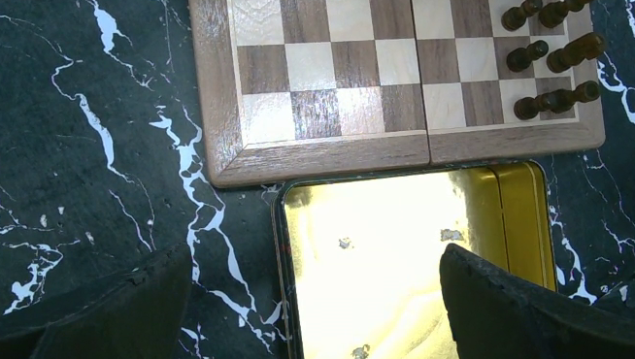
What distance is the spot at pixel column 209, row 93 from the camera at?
~25.7 centimeters
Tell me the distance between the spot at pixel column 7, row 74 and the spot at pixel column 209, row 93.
~12.5 centimeters
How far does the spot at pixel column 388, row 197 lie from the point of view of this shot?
~29.5 centimeters
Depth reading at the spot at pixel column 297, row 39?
~27.0 centimeters
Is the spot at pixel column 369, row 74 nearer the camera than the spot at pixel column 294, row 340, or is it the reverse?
the spot at pixel column 294, row 340
